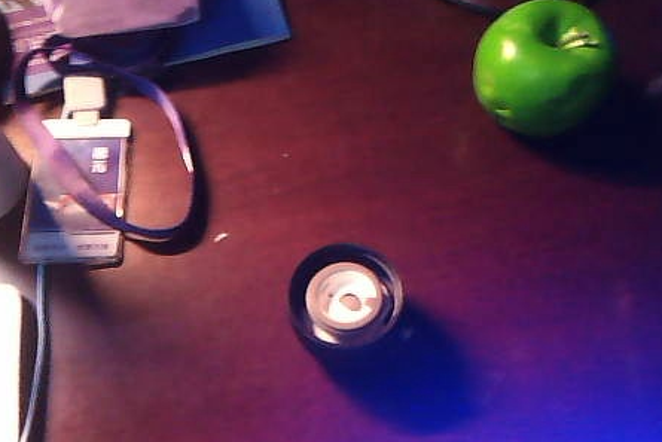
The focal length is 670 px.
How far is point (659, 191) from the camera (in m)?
0.422
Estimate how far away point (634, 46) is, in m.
0.476
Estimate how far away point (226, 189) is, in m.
0.435
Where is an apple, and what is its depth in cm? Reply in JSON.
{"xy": [543, 64], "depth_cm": 38.6}
